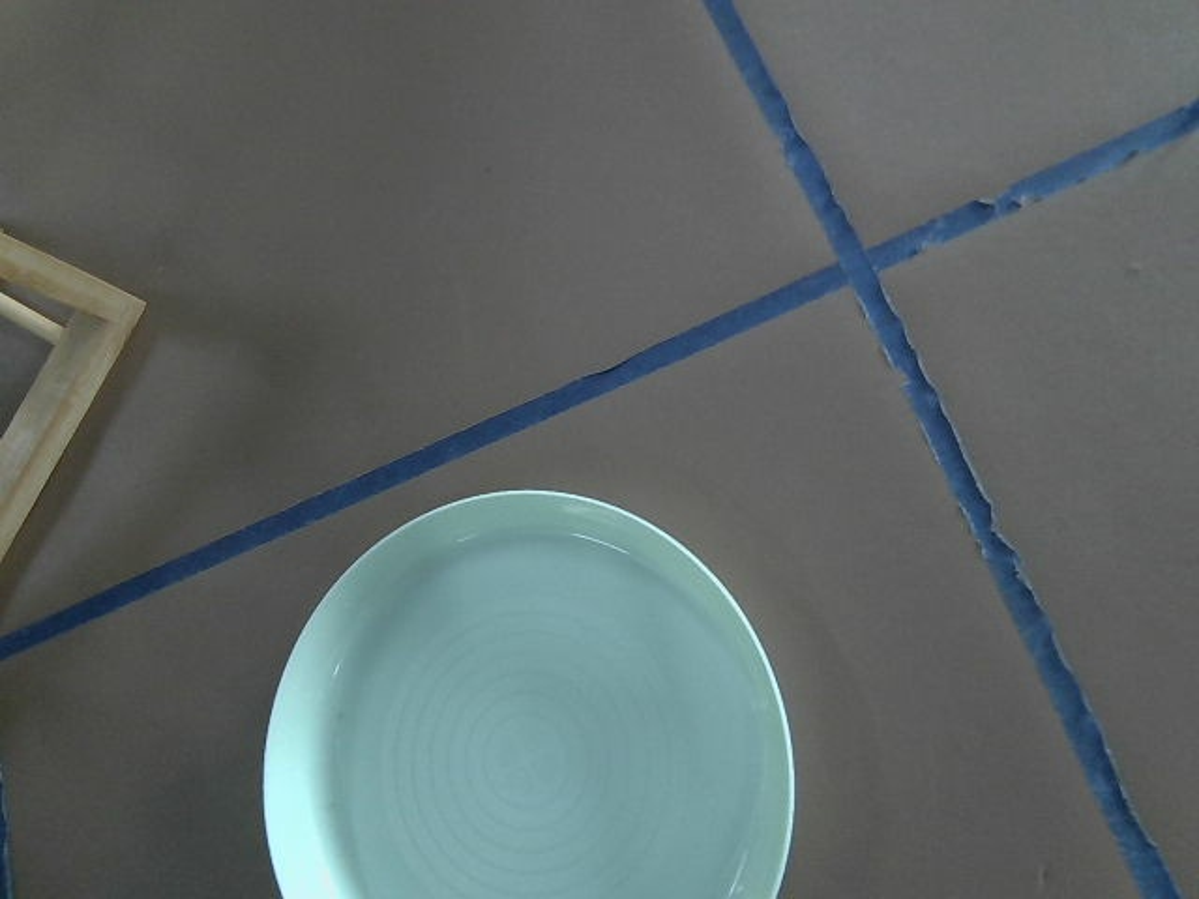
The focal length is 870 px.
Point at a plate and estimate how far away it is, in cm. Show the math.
Position in the image: (529, 703)
Edges: (276, 694), (780, 694)
Size in the image = 780 − 276 = 504 px
Real size ≈ 18.6 cm
Depth = focal length × real size ÷ size in the image = 870 × 18.6 ÷ 504 = 32.1 cm
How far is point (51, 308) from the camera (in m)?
0.40
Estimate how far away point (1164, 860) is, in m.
0.26
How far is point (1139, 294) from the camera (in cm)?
29.0
